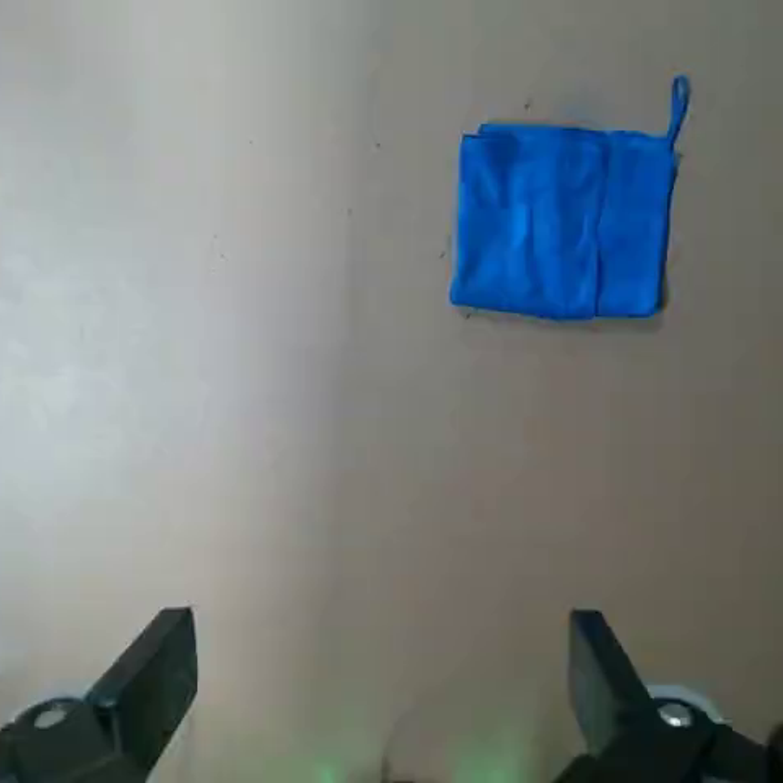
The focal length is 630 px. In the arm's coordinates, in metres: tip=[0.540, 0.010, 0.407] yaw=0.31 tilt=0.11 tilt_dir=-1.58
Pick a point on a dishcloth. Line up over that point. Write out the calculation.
Dishcloth: pixel (565, 221)
Spot straight below the gripper: (429, 353)
Error right in the picture ≈ 0.111 m
Error up in the picture ≈ 0.109 m
Picture right, in the arm's axes = (cos(yaw), sin(yaw)) = (cos(0.31), sin(0.31)) = (0.952, 0.305)
Picture up, in the arm's axes = (-sin(yaw), cos(yaw)) = (-0.305, 0.952)
Move = error right × picture right + error up × picture up = 0.111 × (0.952, 0.305) + 0.109 × (-0.305, 0.952) = (0.072, 0.138) m
Goal = tip + move = (0.540, 0.010) + (0.072, 0.138) = (0.612, 0.148) m
Length of the move = √(0.072² + 0.138²) = 0.156 m
Lined up already (within 0.02 m)? 0.156 ≥ 0.02, so no
